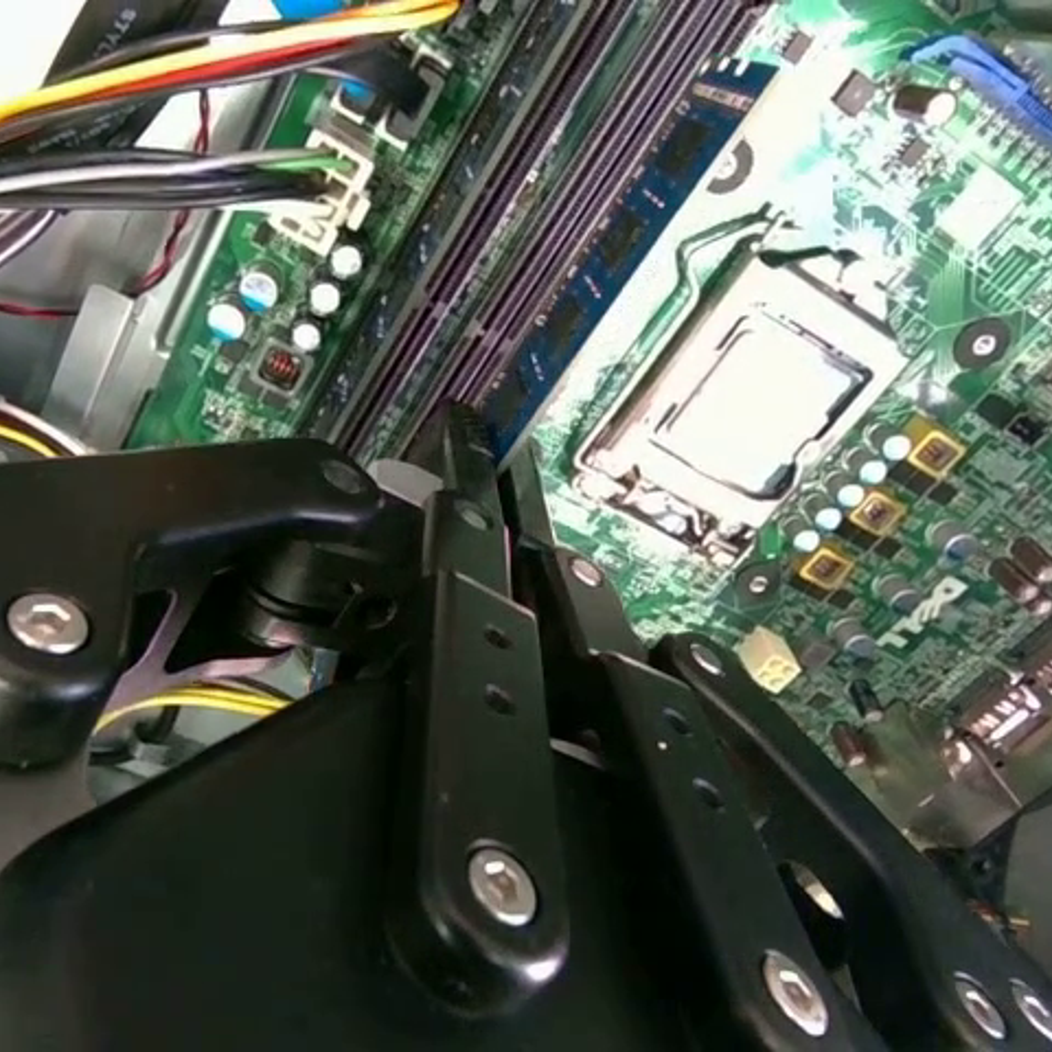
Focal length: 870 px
- Starting from the middle of the photo, should the arm slide right or left to touch the processor socket?
- Right
- Suppose the left side of the image were blacked out. Would the processor socket be hidden?
- No
